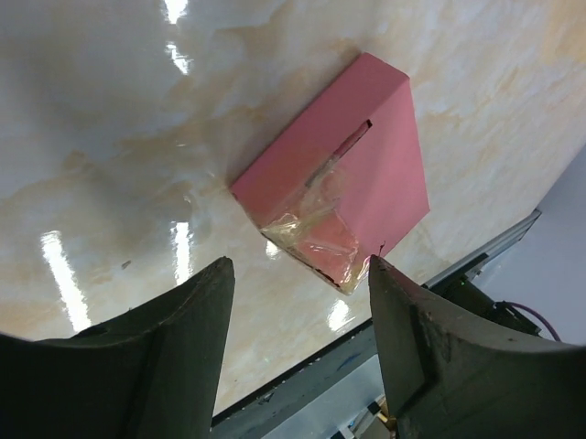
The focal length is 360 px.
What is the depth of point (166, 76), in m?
0.105
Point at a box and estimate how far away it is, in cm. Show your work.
Position in the image: (365, 155)
Edge pixels: (280, 247), (414, 112)
Size in pixels = √((414 − 280)² + (247 − 112)²) = 190 px
Actual size ≈ 8.0 cm
Depth = focal length × actual size / size in pixels = 360 × 8.0 / 190 = 15.2 cm
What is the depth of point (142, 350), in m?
0.064
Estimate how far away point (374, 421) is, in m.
0.886
